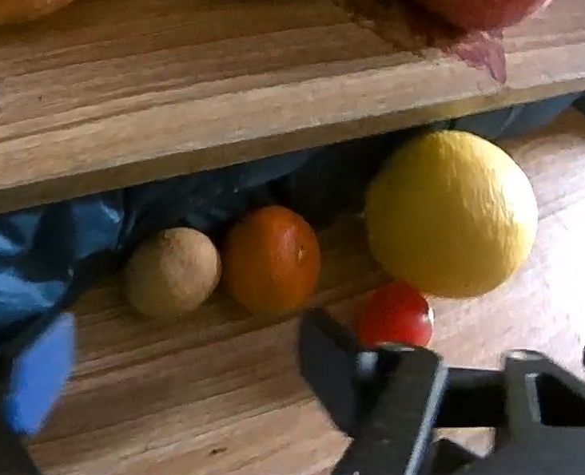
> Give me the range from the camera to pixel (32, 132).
11.9 cm.
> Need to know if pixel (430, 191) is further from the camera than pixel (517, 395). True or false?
True.
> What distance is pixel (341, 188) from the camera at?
19.7 cm.
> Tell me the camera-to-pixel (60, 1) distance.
11.6 cm.
